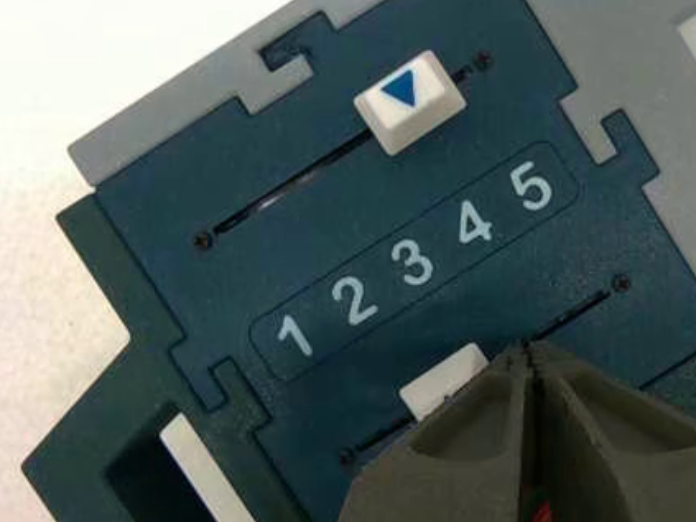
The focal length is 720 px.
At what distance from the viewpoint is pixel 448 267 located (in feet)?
0.49

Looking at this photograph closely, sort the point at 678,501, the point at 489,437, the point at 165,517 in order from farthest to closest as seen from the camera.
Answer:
1. the point at 165,517
2. the point at 489,437
3. the point at 678,501

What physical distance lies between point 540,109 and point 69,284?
0.589ft

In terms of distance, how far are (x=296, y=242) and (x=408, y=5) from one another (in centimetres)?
5.5

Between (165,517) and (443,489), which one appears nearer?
(443,489)

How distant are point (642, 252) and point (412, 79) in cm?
6.1

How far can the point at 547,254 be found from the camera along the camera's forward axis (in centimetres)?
14.7

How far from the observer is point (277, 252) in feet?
0.52

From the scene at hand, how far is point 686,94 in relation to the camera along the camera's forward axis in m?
0.14

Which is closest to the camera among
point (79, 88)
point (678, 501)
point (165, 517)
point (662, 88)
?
point (678, 501)

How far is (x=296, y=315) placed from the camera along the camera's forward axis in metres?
0.16

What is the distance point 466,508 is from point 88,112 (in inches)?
8.65

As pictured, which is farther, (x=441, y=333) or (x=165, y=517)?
(x=165, y=517)

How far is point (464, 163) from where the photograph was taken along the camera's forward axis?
149 mm

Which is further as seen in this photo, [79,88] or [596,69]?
[79,88]

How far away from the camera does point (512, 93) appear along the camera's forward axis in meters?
0.15

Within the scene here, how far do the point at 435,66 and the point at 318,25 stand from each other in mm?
29

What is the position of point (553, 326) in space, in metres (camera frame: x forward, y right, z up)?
(0.148, 0.044, -0.014)

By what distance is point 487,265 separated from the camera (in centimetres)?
15.0

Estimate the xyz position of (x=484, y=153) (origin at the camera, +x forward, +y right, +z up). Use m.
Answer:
(0.148, 0.029, 0.023)

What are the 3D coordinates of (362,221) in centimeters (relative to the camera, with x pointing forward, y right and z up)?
(15.3, 0.4, 0.8)

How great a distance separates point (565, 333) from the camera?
0.15 m

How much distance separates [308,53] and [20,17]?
5.85 inches
